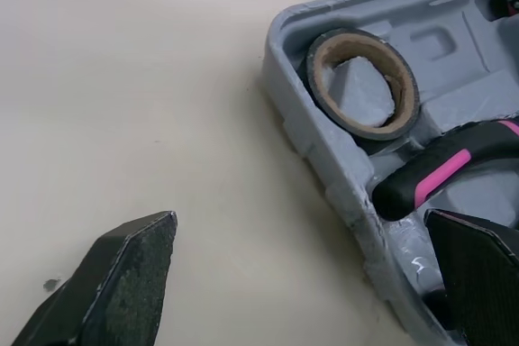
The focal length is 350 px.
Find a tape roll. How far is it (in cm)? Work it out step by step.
Position in the image: (361, 77)
Endpoints: (317, 38), (408, 129)
Span in the image = sqrt((408 - 317)^2 + (129 - 38)^2) = 129 px
Real span: about 4.1 cm
Depth = focal length * real span / span in the image = 350 * 4.1 / 129 = 11.1 cm
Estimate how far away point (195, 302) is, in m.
0.094
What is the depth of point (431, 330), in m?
0.096
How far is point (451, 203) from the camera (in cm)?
12.1
